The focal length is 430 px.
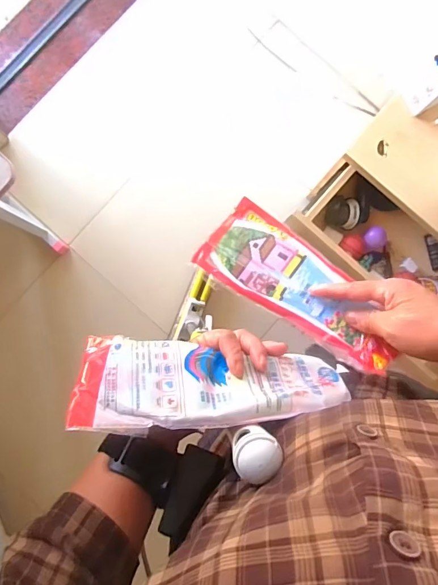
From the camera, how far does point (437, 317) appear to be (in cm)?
33.0

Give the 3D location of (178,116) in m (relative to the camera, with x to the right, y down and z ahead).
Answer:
(-0.126, -0.546, 1.321)

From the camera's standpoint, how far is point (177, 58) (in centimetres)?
133.7

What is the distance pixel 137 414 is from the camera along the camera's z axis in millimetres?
307

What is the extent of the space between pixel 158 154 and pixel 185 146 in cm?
8.9

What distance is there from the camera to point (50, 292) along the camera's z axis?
1354 millimetres

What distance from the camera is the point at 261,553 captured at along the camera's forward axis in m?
0.197

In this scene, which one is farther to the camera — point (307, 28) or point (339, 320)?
point (307, 28)

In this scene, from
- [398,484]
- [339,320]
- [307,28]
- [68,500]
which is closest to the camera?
[398,484]

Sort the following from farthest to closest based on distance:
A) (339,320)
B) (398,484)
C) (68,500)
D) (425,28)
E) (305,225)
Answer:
1. (425,28)
2. (305,225)
3. (339,320)
4. (68,500)
5. (398,484)

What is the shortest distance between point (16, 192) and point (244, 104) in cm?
77.0

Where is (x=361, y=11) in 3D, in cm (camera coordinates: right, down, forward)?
(38.0, -75.1, 113.8)

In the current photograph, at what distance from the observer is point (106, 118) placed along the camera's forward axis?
1337 millimetres

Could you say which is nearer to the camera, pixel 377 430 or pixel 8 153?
pixel 377 430

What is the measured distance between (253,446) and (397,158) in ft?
2.517

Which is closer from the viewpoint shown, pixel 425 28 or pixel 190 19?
pixel 425 28

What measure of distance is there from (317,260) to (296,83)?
3.376 feet

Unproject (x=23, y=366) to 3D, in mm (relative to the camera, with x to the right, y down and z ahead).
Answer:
(-739, 280, 1611)

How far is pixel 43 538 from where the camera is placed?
11.94 inches

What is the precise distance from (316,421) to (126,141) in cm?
122.0

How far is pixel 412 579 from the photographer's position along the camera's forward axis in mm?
163

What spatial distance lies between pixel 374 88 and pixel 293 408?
1183 millimetres

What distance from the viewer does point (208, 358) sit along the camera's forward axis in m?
0.355
